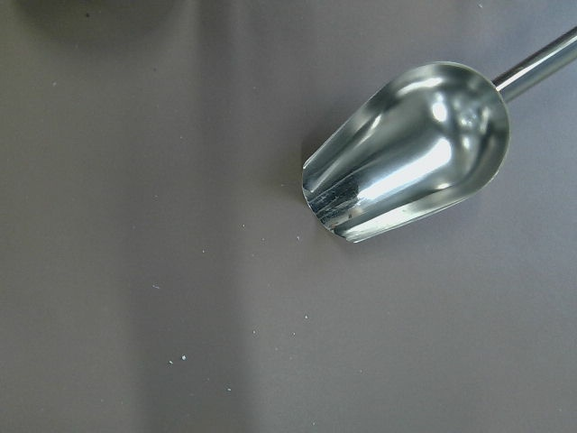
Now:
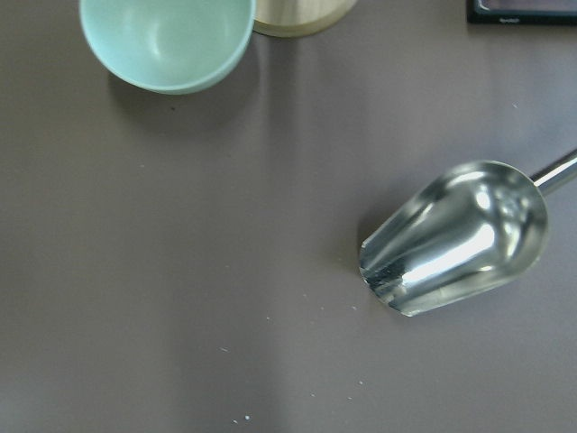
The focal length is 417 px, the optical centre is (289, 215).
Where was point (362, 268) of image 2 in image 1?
[306, 190]
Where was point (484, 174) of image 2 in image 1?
[441, 81]
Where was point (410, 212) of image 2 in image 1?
[358, 124]
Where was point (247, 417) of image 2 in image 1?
[184, 357]
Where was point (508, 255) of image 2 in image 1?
[466, 171]
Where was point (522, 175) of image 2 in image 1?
[483, 79]
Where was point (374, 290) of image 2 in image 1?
[319, 216]
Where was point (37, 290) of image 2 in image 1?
out of view
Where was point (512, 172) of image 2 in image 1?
[473, 77]
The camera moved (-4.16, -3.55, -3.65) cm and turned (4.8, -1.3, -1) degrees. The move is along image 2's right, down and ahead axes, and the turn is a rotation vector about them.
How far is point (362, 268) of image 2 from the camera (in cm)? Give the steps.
Same point in image 1: (306, 190)
Lens distortion: small
With the camera's turn undone = (306, 190) rotated by (-4.8, 1.3, 1) degrees = (316, 225)
Disparity in x = 316 − 362 = -46 px
Pixels from centre = 316 − 289 = 27 px
Depth = (focal length × move right − pixels from centre × move ahead) ÷ disparity = (417 × (-4.16) − 27 × (-3.65)) ÷ (-46) = (-1734.72 − (-98.55)) ÷ (-46) = -1636.17 ÷ (-46) = 35.6 cm
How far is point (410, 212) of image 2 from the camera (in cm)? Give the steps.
Same point in image 1: (358, 124)
Lens distortion: small
With the camera's turn undone = (358, 124) rotated by (-4.8, 1.3, 1) degrees = (368, 161)
Disparity in y = 161 − 212 = -51 px
Pixels from centre = 161 − 215 = -54 px
Depth = (focal length × move down − pixels from centre × move ahead) ÷ disparity = (417 × (-3.55) − (-54) × (-3.65)) ÷ (-51) = (-1480.35 − 197.1) ÷ (-51) = -1677.45 ÷ (-51) = 32.9 cm
